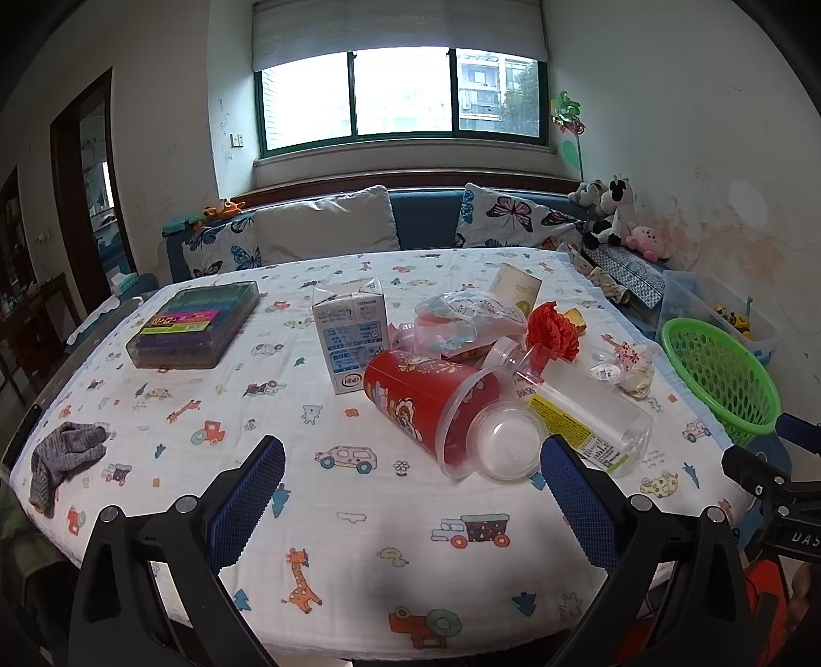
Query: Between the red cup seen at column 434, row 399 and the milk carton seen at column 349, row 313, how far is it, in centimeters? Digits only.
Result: 11.0
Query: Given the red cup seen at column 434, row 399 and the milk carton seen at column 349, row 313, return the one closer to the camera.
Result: red cup
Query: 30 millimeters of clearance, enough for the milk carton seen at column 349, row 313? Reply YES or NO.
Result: NO
